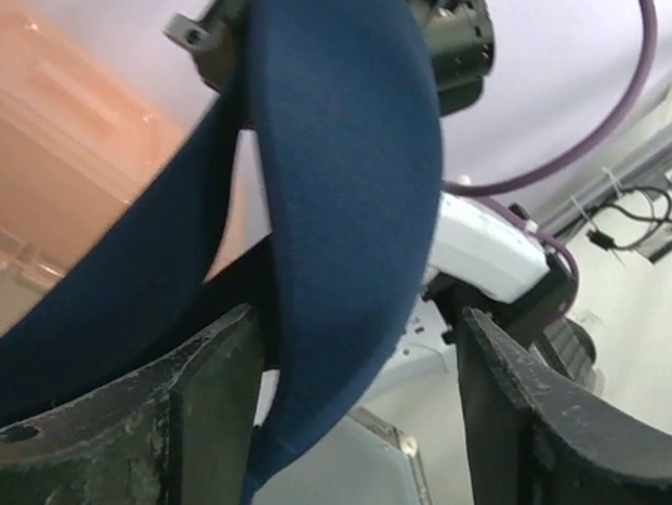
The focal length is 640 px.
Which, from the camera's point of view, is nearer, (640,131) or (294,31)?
(294,31)

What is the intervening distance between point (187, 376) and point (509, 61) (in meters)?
0.745

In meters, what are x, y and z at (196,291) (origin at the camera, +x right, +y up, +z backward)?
(-0.030, -0.008, -0.142)

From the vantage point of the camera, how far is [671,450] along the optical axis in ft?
0.217

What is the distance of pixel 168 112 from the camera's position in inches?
28.13

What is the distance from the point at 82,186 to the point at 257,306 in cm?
44.5

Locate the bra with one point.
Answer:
(343,150)

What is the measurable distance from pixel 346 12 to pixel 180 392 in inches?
3.82

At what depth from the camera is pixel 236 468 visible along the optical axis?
0.414ft

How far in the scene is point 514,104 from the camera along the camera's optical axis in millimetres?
796

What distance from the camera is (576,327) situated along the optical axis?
3.532 feet

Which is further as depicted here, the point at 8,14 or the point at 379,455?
the point at 379,455

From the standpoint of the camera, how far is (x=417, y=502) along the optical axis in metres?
1.037

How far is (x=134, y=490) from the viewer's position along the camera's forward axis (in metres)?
0.077

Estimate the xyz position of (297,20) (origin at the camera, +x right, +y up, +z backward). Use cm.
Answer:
(-0.8, 5.2, -14.3)

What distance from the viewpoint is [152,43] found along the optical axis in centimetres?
67.9

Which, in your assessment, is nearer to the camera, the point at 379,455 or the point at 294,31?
the point at 294,31

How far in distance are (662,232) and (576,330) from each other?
1.317 ft
